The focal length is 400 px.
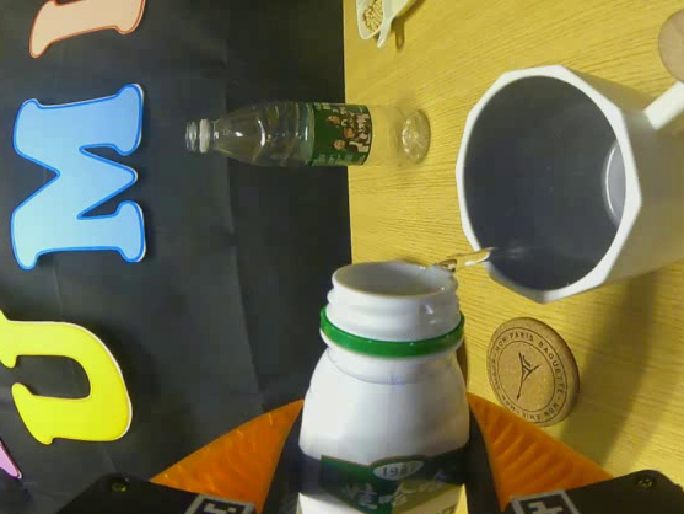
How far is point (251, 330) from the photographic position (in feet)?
2.071

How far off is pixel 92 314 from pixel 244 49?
1.905ft

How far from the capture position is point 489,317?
0.996ft

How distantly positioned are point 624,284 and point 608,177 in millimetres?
76

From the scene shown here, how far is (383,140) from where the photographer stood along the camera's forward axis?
35.2cm

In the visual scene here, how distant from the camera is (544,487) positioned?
0.074 m

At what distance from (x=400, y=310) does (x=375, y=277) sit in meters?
0.019

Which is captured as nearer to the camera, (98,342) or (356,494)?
(356,494)

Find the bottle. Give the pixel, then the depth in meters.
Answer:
(384,435), 0.097 meters

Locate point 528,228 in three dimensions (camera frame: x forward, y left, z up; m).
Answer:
(0.146, -0.073, 0.013)

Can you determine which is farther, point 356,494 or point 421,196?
point 421,196

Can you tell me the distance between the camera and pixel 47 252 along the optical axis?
0.566m

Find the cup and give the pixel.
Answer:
(574, 183)

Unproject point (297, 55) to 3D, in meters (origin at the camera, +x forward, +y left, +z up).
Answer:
(0.632, 0.088, 0.406)

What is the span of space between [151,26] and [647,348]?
2.829 ft

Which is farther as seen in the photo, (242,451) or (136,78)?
(136,78)

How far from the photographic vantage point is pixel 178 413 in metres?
0.613

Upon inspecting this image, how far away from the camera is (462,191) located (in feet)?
0.484

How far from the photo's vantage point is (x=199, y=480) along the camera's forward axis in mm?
87
